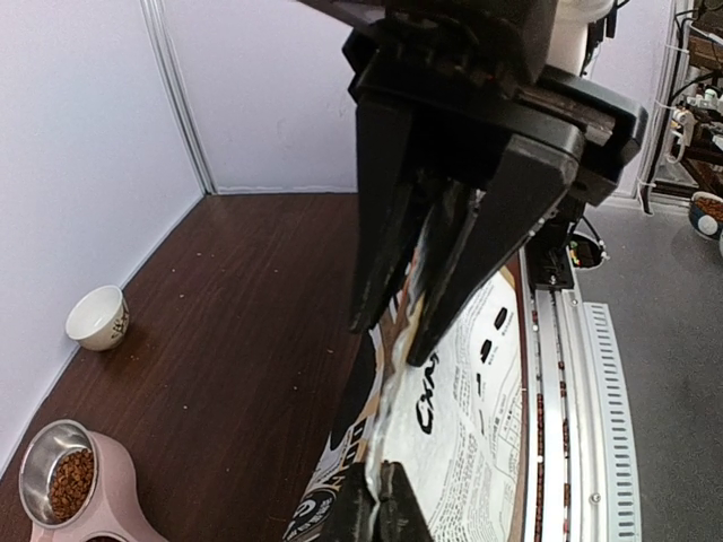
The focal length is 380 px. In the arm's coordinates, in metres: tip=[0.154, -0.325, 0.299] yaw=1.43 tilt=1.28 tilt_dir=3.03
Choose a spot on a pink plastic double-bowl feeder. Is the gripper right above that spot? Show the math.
Pink plastic double-bowl feeder: pixel (111, 513)
Spot straight below the gripper: (375, 479)
Offset right in the picture ≈ -0.301 m
Offset up in the picture ≈ 0.018 m, ignoring height (the point only appears below the landing spot because of the viewpoint)
Picture right, in the arm's axes = (cos(yaw), sin(yaw)) = (cos(1.43), sin(1.43)) = (0.140, 0.990)
Picture up, in the arm's axes = (-sin(yaw), cos(yaw)) = (-0.990, 0.140)
Move = offset right * picture right + offset up * picture up = -0.301 * (0.140, 0.990) + 0.018 * (-0.990, 0.140) = (-0.060, -0.295) m
Target = tip + move = (0.154, -0.325) + (-0.060, -0.295) = (0.094, -0.620) m
Length of the move = sqrt((-0.060)^2 + (-0.295)^2) = 0.301 m
Lined up (within 0.02 m)? 0.301 >= 0.02, so no
